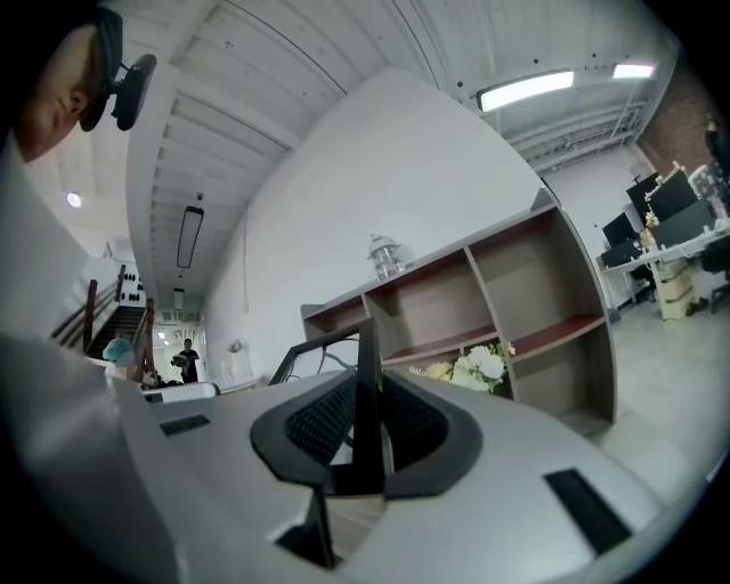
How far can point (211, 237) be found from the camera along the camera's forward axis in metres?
1.93

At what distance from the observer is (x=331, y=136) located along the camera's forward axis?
0.96 meters

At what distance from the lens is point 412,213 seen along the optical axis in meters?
0.59

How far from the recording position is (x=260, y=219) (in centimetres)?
138.5

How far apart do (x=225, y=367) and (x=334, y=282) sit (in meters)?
1.48

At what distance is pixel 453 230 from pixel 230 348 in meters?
1.79

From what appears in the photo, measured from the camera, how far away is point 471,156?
48.0 cm

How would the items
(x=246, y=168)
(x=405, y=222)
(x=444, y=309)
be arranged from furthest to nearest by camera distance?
(x=246, y=168)
(x=405, y=222)
(x=444, y=309)

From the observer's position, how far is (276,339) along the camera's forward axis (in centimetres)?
100.9

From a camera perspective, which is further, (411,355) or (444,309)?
(444,309)

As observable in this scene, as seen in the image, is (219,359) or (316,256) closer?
(316,256)

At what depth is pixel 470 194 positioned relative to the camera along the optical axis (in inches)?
19.01

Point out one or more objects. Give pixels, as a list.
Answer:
- glass jar [387, 257]

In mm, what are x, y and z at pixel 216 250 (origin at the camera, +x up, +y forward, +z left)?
(594, 2169, 2404)

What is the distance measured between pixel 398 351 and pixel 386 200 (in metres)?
0.58

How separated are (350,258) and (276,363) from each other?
0.85 metres

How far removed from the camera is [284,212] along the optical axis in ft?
3.69

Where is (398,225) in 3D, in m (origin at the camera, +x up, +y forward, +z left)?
(0.235, 0.620, -0.114)
